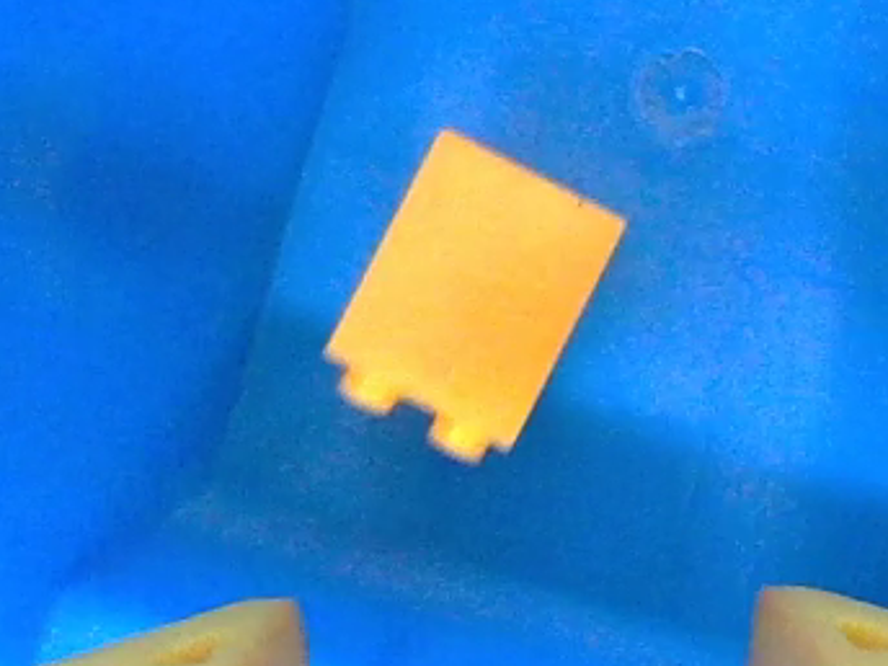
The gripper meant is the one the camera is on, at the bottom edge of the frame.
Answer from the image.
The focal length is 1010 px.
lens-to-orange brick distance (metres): 0.15
